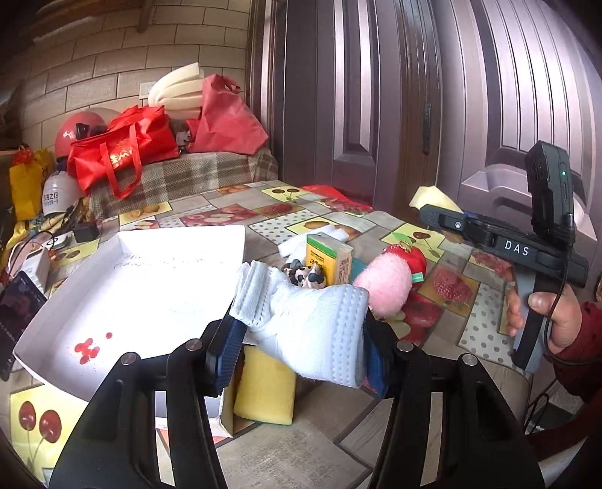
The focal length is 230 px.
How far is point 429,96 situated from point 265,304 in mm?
644

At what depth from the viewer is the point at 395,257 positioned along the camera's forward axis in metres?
0.243

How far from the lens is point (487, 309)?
0.230 meters

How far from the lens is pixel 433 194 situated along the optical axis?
0.590 ft

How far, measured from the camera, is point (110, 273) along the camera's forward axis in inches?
10.87

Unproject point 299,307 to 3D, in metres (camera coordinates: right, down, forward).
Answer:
(0.001, 0.026, 0.097)

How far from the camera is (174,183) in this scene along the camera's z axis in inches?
27.73

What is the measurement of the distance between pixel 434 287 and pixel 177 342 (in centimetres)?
32.9

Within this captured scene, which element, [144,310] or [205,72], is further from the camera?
[205,72]

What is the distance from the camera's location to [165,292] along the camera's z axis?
259 mm

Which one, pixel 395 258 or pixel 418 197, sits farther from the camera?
pixel 395 258

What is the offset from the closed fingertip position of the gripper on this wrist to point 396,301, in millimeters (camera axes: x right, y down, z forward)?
(100, 21, 86)

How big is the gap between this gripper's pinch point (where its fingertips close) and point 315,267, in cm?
9.6

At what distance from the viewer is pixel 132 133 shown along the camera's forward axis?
531 millimetres

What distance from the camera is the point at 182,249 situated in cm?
35.6

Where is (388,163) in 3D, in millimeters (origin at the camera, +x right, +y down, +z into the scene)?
(319, -292, 739)

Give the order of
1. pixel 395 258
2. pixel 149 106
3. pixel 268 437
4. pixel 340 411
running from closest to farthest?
pixel 268 437 < pixel 340 411 < pixel 395 258 < pixel 149 106

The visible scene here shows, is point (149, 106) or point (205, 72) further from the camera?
point (205, 72)

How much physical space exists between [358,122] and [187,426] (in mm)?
949

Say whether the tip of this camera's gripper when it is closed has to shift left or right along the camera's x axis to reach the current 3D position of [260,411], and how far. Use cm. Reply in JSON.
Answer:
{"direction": "left", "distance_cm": 2.4}

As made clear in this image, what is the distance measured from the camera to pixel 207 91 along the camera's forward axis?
0.641 metres

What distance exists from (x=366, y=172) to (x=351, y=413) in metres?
0.835

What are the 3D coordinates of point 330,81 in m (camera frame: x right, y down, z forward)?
(0.143, -0.711, 0.807)

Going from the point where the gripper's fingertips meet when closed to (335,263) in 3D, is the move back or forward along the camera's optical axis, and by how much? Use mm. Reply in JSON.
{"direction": "forward", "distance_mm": 94}

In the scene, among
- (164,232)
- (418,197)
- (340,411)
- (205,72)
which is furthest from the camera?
(205,72)

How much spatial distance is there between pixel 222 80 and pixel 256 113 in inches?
10.22

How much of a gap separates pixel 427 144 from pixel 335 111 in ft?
1.629
